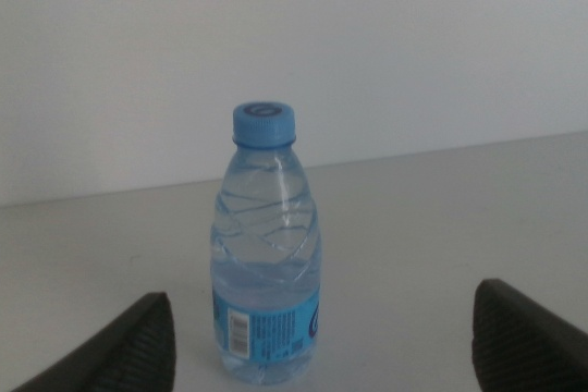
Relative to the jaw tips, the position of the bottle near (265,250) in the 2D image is higher.
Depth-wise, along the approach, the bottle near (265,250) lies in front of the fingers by 6 inches.
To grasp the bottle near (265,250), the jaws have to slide left.
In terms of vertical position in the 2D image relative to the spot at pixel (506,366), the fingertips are further up.
